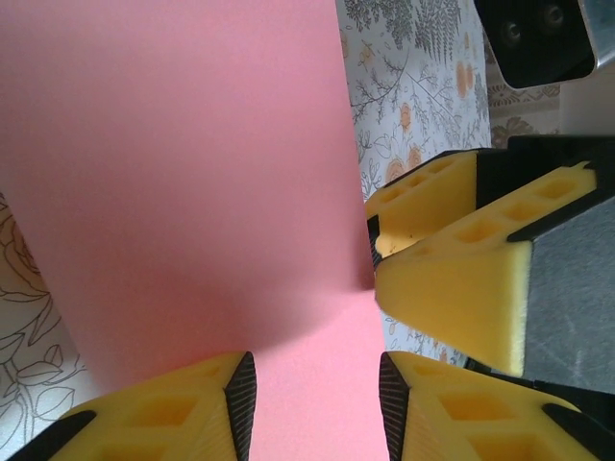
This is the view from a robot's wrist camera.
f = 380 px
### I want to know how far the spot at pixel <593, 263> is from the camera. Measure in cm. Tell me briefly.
The z-distance from the camera to the spot at pixel <593, 263> is 8.5 centimetres.

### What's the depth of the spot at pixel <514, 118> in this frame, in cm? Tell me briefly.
Along the camera's viewing axis, the spot at pixel <514, 118> is 56.3 centimetres out.

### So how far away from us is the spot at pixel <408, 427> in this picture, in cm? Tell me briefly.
The z-distance from the camera to the spot at pixel <408, 427> is 6.9 centimetres.

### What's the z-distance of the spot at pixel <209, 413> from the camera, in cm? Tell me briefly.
From the lens, the spot at pixel <209, 413> is about 6.2 centimetres away.

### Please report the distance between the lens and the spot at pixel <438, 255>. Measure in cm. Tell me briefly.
In this image, the depth of the spot at pixel <438, 255> is roughly 9.4 centimetres.

